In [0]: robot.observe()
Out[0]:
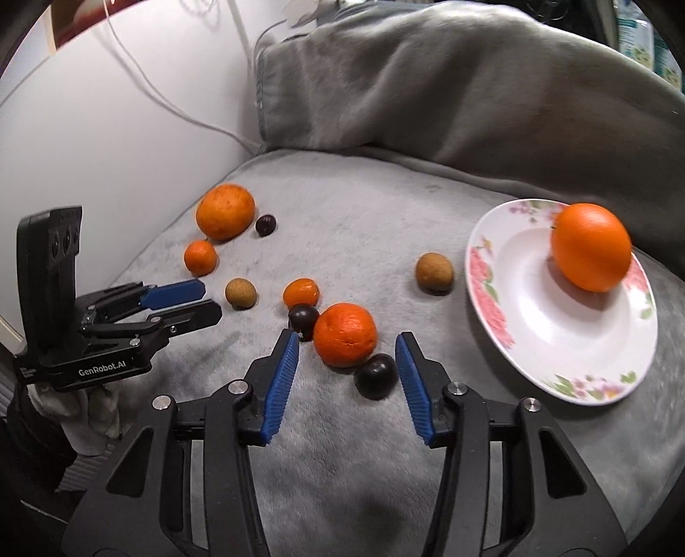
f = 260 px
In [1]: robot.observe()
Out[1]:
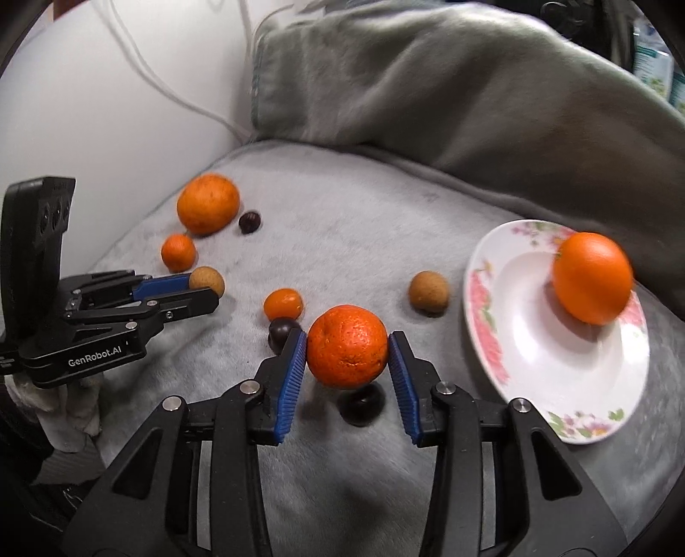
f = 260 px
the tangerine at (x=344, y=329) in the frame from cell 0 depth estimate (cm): 14.9
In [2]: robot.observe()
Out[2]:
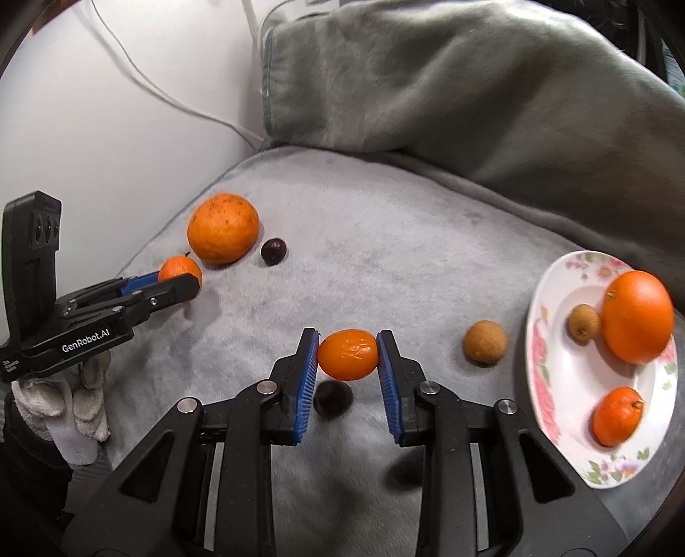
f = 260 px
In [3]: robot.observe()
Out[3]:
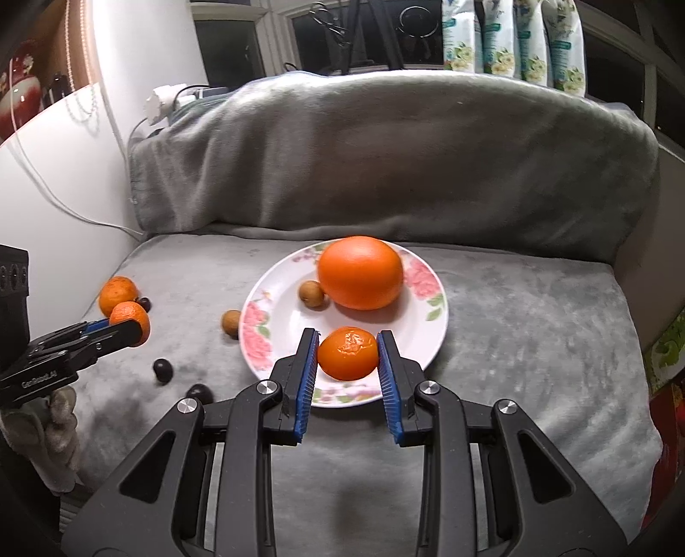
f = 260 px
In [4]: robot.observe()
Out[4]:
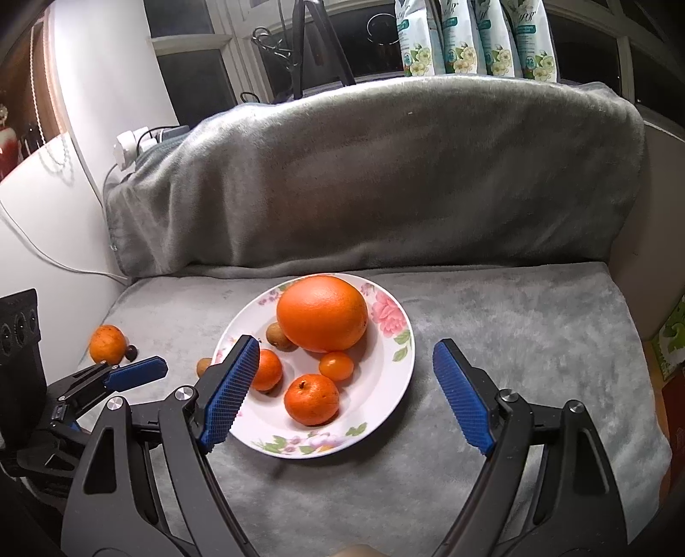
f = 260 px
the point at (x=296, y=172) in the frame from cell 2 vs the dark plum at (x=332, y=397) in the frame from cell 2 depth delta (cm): 18.1
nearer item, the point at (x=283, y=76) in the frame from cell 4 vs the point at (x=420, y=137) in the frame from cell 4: point at (x=420, y=137) in the frame from cell 4
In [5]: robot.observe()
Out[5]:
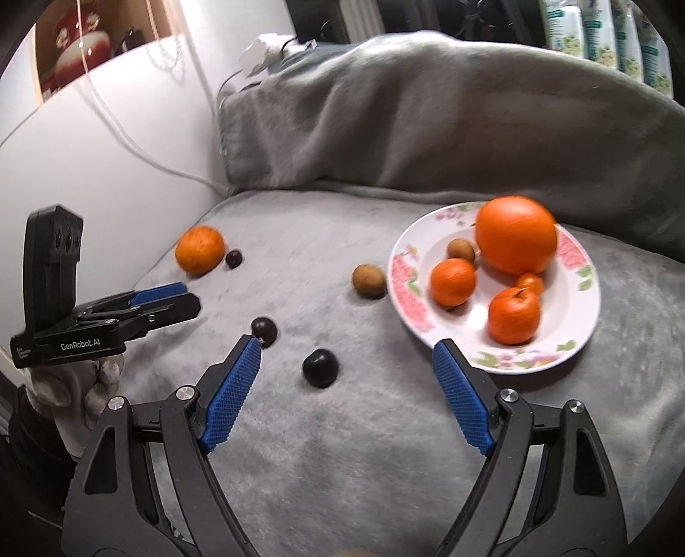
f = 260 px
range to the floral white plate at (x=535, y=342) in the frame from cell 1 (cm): 14.4
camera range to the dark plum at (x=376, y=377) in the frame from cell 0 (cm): 13.8
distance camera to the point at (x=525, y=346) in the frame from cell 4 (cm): 18.0
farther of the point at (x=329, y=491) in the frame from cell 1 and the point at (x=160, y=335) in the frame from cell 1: point at (x=160, y=335) in the frame from cell 1
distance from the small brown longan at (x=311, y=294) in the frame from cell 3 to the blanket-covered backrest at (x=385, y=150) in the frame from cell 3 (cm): 16.2
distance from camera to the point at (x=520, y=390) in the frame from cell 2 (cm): 12.8
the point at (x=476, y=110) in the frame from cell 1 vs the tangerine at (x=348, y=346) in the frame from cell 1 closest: tangerine at (x=348, y=346) in the frame from cell 1
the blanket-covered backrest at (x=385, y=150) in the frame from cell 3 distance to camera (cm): 24.6
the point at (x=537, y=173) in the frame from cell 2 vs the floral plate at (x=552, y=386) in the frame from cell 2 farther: point at (x=537, y=173) in the frame from cell 2
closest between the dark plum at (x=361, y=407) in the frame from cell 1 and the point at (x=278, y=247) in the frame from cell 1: dark plum at (x=361, y=407) in the frame from cell 1
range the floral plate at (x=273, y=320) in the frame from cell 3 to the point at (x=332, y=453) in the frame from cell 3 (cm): 13.2
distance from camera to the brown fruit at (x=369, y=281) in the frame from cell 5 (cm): 21.7
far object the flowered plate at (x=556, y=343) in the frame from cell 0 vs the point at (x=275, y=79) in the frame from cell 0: point at (x=275, y=79) in the frame from cell 0
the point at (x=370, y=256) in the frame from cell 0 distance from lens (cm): 22.3
